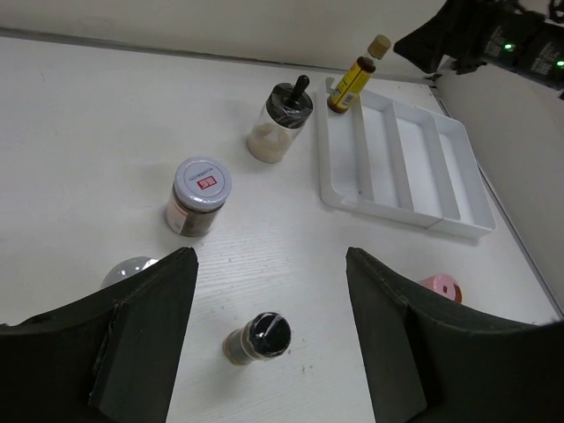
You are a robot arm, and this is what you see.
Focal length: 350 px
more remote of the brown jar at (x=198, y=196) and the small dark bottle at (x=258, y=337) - The brown jar
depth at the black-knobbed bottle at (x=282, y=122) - 46.0 cm
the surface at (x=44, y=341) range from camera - 5.2 cm
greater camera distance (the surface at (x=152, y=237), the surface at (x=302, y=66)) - The surface at (x=302, y=66)
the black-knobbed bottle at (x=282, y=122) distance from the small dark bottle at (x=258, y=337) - 28.0 cm
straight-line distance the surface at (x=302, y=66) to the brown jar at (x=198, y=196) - 45.5 cm
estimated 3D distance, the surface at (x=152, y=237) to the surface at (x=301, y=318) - 21.3 cm
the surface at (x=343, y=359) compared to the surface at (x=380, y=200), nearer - The surface at (x=343, y=359)
